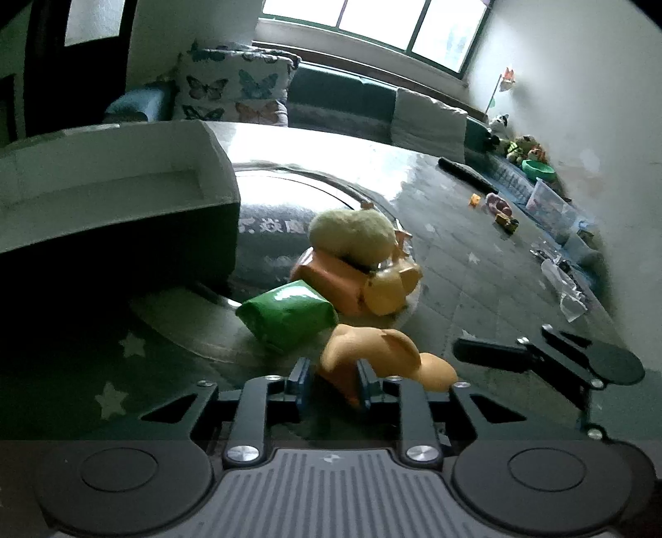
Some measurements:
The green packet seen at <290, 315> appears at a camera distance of 20 centimeters.
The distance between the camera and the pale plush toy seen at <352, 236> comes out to 27 centimeters.
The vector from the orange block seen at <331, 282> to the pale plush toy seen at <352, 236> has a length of 5 centimeters.
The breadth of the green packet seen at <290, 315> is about 5 centimeters.
